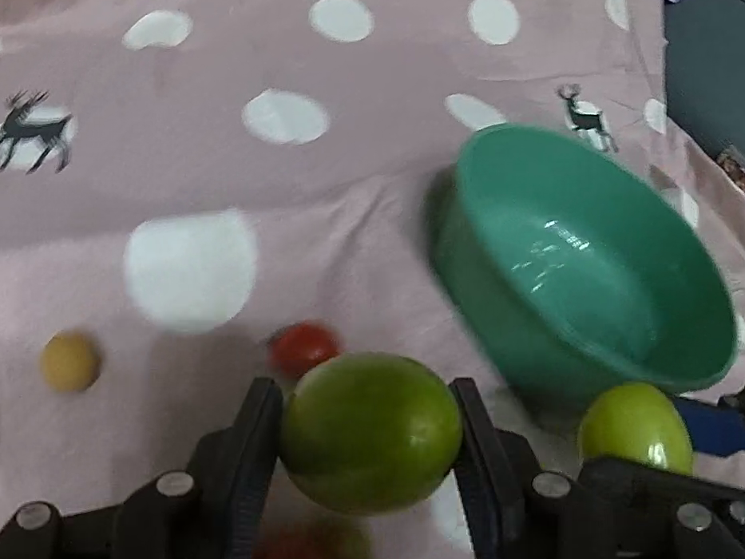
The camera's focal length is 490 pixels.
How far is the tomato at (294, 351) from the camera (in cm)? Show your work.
Actual size ≈ 3.1 cm
Endpoints: (273, 365), (329, 330)
Apparent size = √((329 − 273)² + (365 − 330)²) = 66 px
Depth = focal length × actual size / apparent size = 490 × 3.1 / 66 = 23.0 cm
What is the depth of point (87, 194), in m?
0.26
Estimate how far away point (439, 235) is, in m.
0.28
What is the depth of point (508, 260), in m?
0.33
